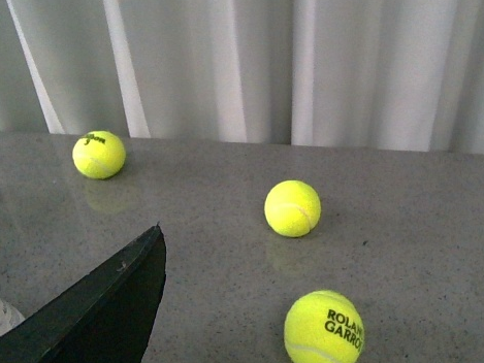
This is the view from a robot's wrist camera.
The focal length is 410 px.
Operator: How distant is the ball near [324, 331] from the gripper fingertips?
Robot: Straight-line range from the fingertips to the ball near [324, 331]: 26 centimetres.
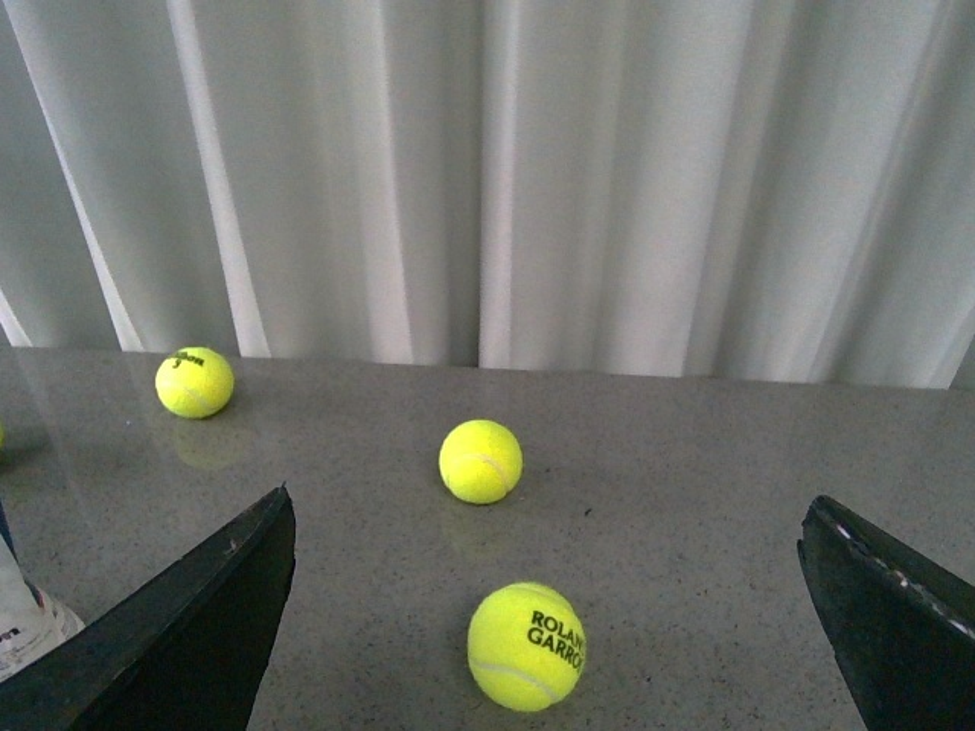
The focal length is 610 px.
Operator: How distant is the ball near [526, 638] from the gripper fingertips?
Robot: Straight-line range from the fingertips to the ball near [526, 638]: 26 centimetres.
